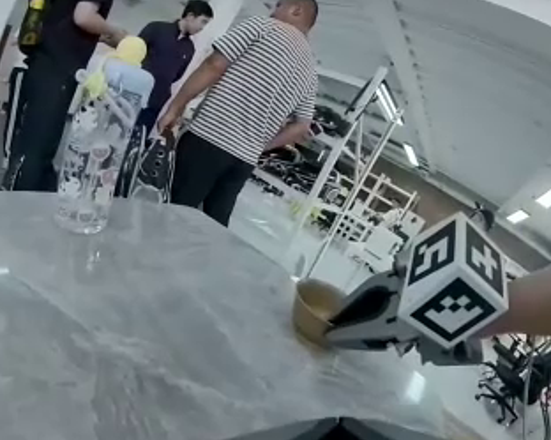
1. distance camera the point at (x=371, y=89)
5.1 ft
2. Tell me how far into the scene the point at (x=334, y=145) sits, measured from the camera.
5.5 ft
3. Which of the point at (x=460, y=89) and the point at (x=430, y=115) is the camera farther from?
the point at (x=430, y=115)
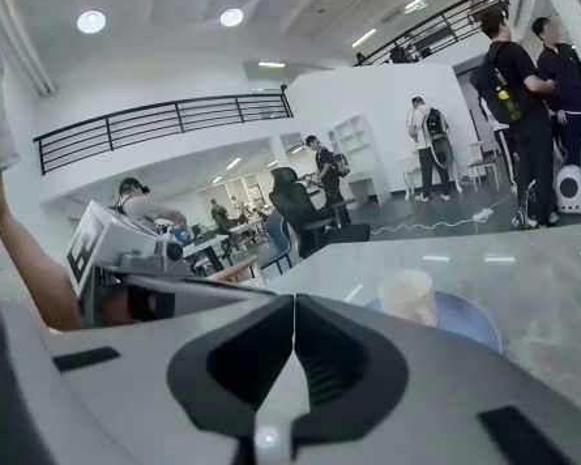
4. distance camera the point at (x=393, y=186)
12.0 ft
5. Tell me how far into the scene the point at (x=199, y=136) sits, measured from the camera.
12.1 ft
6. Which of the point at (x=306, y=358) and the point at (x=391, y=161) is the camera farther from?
the point at (x=391, y=161)
